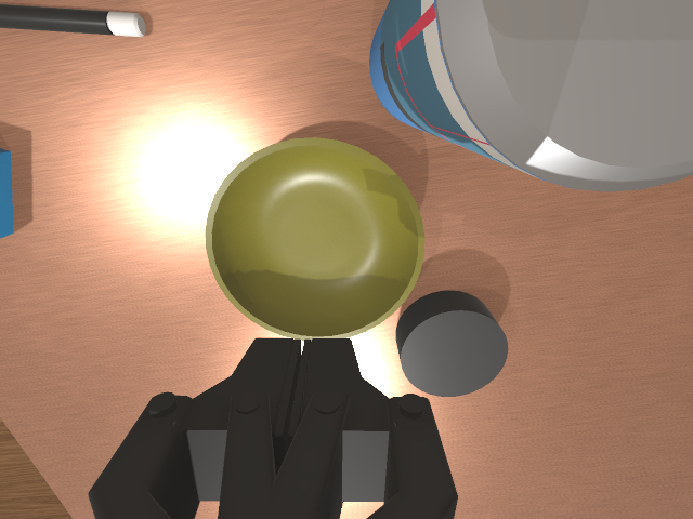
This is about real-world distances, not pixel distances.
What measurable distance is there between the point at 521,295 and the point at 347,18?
0.17 metres

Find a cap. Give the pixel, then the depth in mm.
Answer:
(449, 344), 193 mm

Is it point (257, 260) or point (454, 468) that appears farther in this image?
point (454, 468)

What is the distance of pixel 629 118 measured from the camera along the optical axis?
43 millimetres

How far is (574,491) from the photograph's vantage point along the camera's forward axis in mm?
274

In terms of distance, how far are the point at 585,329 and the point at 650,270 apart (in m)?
0.05

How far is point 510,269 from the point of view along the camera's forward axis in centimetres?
20.0

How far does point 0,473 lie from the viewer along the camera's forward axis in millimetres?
1248

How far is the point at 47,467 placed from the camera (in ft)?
0.86

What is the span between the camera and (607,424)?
24.7 cm

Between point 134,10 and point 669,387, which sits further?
point 669,387

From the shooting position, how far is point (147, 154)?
17.5 centimetres

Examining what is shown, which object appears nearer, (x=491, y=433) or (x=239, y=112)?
(x=239, y=112)

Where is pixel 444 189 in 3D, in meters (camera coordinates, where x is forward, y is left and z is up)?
(0.182, -0.049, 0.035)

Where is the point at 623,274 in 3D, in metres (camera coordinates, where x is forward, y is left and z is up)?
(0.201, -0.152, -0.008)

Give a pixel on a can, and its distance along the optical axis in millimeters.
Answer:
[547,84], 42 millimeters

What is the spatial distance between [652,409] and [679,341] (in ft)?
0.18

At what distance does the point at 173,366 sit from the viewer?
22.6 cm

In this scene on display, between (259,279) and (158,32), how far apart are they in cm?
11.7

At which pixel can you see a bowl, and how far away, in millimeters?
[314,239], 188 millimeters
